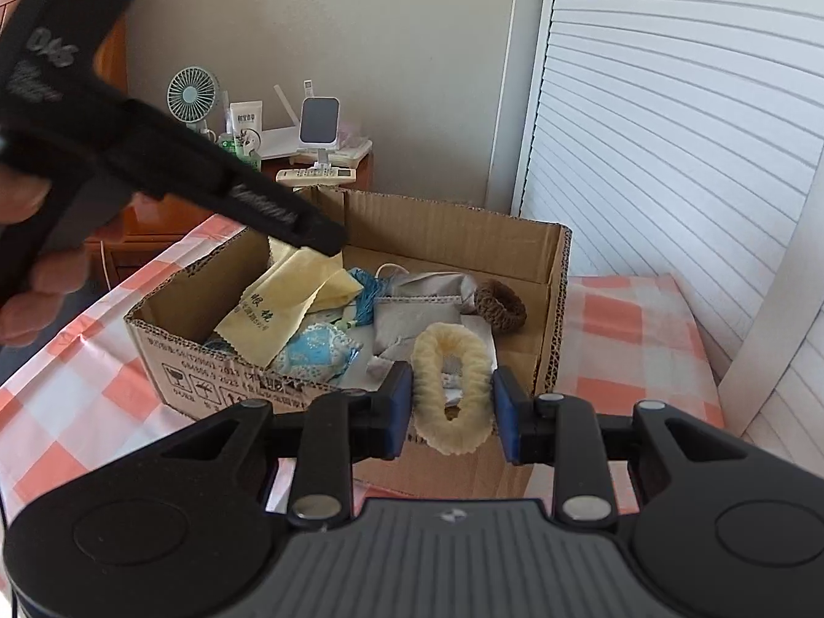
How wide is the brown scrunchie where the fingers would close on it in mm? Roughly 47 mm.
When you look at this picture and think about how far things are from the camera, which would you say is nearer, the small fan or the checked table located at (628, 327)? The checked table.
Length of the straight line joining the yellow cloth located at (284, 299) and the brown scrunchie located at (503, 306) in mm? Roughly 166 mm.
